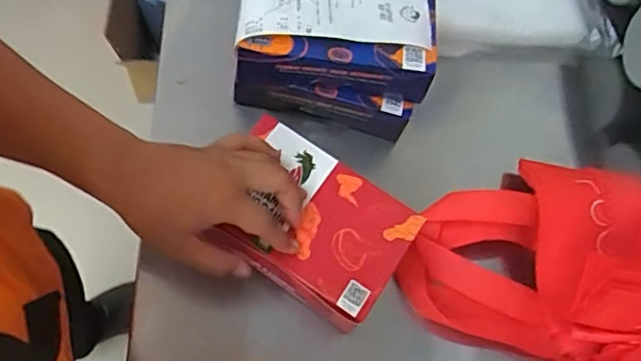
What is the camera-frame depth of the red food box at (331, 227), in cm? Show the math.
Edge pixels: (251, 129), (414, 238)
Real size parallel to the image plane ≈ 17.2 cm
Size in pixels = sqrt((414 - 251)^2 + (238 - 129)^2) = 196 px
Focal length ≈ 570 px
Depth = focal length * real size / size in pixels = 570 * 17.2 / 196 = 50.0 cm
